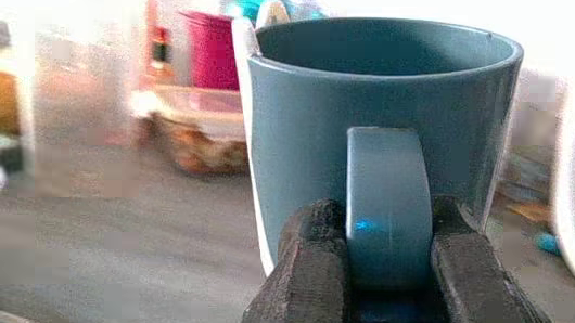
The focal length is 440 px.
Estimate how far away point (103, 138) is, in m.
0.359
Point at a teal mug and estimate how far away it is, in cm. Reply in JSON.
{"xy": [374, 115], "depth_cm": 9.2}
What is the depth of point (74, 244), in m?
0.308
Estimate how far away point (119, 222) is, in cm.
34.6
